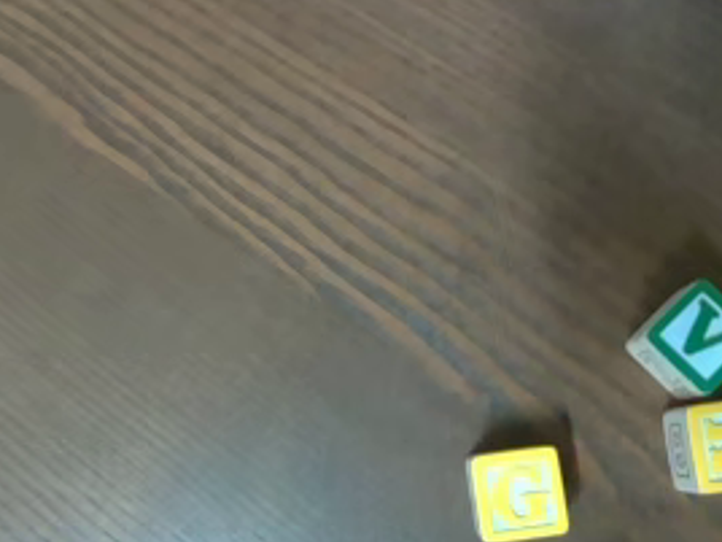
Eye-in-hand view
**check: width of the yellow cube at pixel [515, 478] < 0.5 in?
A. Yes
B. No**
B

